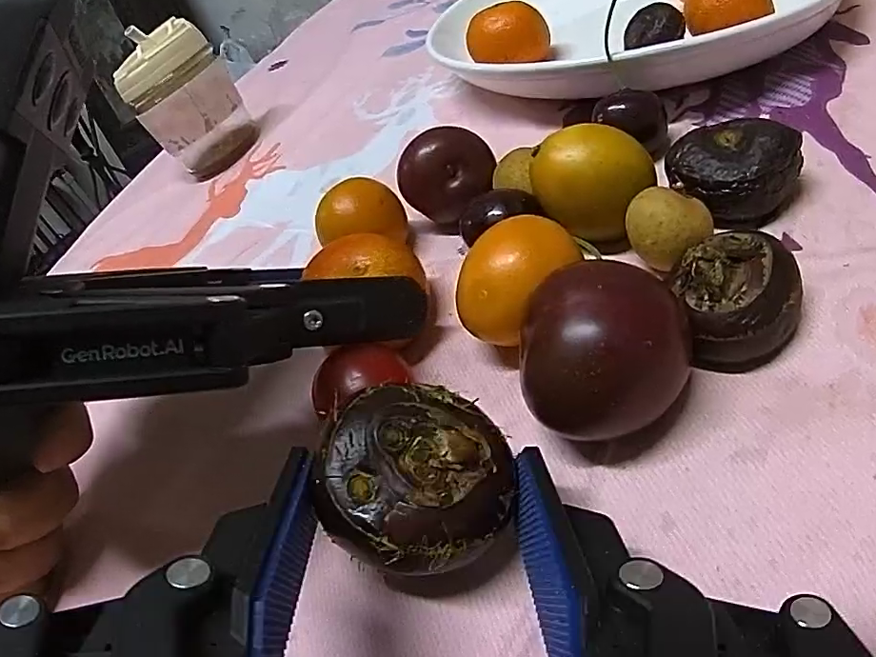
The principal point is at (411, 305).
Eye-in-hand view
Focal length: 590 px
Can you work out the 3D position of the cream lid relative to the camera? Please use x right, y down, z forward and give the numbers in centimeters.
(-18.1, -19.6, 37.6)

